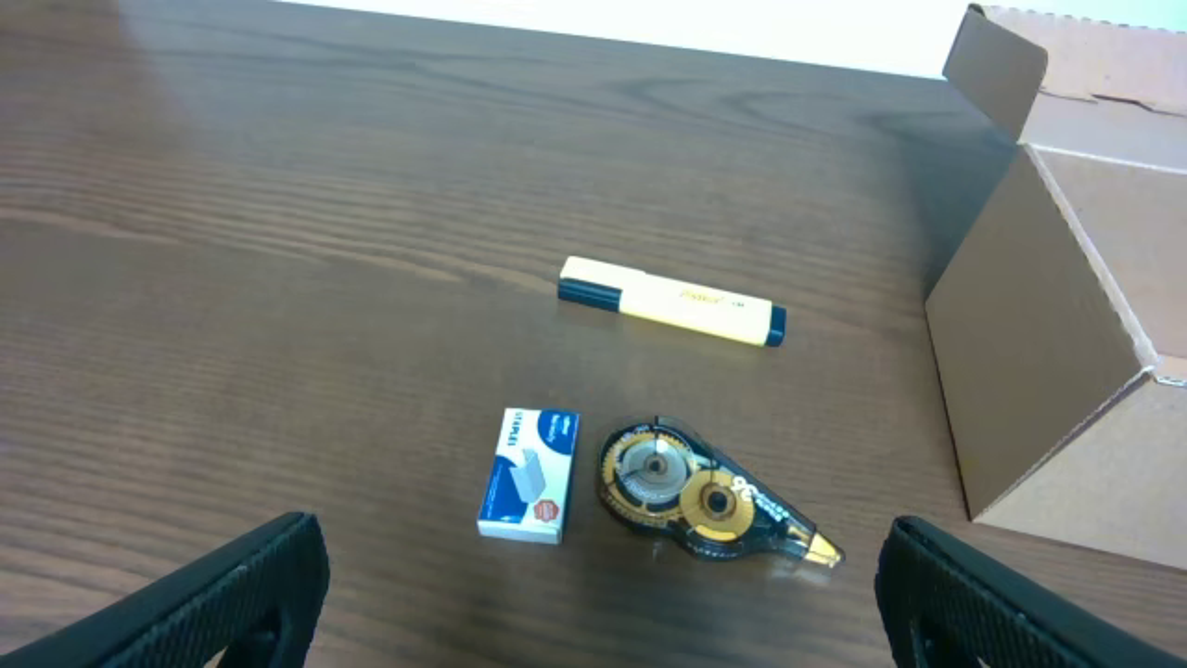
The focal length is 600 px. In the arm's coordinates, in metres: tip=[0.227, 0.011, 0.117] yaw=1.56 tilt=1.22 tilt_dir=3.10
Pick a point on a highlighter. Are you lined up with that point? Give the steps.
Highlighter: pixel (607, 286)
Going straight down, the gripper lands: below the image
Error right in the image ≈ 0.014 m
Error up in the image ≈ 0.190 m
Image right, in the arm's axes = (cos(yaw), sin(yaw)) = (cos(1.56), sin(1.56)) = (0.011, 1.000)
Image up, in the arm's axes = (-sin(yaw), cos(yaw)) = (-1.000, 0.011)
Move = error right · image right + error up · image up = 0.014 · (0.011, 1.000) + 0.190 · (-1.000, 0.011) = (-0.190, 0.016) m
Target = tip + move = (0.227, 0.011) + (-0.190, 0.016) = (0.037, 0.027) m
Length of the move = √((-0.190)² + 0.016²) = 0.191 m
Lined up (within 0.02 m)? 0.191 ≥ 0.02, so no
